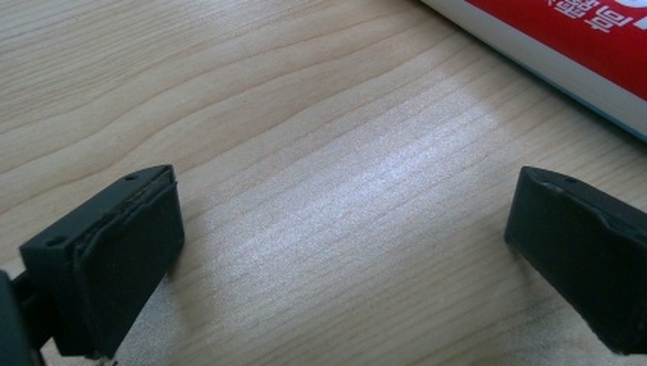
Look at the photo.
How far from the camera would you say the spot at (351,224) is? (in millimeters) approx. 100 mm
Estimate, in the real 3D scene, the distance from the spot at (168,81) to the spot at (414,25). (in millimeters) approx. 96 mm
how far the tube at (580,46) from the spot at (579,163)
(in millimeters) approx. 37 mm
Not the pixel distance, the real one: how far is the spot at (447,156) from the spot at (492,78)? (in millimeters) approx. 39 mm
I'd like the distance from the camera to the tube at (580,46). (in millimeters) approx. 100 mm
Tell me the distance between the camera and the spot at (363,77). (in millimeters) approx. 120 mm
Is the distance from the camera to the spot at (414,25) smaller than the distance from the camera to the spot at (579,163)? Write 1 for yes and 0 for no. 0
